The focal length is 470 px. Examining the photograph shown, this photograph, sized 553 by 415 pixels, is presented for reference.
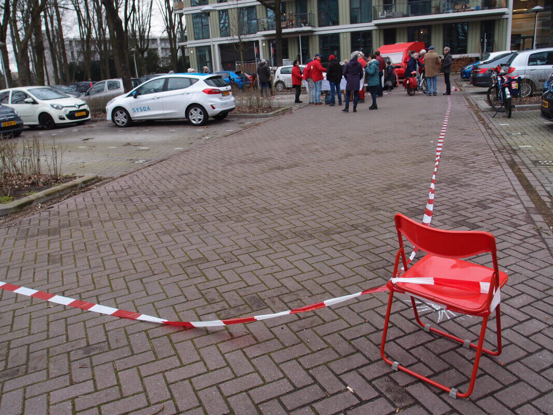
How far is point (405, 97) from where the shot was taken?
64.9 feet

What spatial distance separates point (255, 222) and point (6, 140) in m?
5.36

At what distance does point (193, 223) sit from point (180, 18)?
51480 millimetres

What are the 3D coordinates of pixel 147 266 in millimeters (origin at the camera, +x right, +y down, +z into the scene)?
(-1265, 579, 4648)

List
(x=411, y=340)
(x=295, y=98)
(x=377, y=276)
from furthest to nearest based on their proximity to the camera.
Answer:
(x=295, y=98) > (x=377, y=276) > (x=411, y=340)

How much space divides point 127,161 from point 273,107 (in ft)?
28.6

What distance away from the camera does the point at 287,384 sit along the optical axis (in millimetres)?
2887

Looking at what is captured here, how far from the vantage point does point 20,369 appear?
3.18 metres

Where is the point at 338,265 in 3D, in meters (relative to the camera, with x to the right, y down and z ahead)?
(0.58, 0.54, 4.42)

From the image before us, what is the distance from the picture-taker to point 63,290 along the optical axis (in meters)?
4.27

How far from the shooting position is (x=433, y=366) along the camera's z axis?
2982 millimetres

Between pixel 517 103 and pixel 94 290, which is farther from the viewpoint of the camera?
pixel 517 103

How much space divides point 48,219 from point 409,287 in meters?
5.36

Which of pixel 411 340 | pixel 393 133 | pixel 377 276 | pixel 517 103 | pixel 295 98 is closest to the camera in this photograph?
pixel 411 340

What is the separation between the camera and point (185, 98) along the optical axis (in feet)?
48.5

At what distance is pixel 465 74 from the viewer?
2628 centimetres

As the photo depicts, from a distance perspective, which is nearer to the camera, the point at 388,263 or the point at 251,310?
the point at 251,310

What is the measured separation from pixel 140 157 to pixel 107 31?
4232 cm

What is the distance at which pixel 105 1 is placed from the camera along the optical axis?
1864 centimetres

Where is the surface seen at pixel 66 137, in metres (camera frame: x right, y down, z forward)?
(-6.59, -2.18, 14.80)

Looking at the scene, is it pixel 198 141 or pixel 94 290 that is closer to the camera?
pixel 94 290

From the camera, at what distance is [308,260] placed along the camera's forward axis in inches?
180

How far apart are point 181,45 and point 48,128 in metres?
39.3
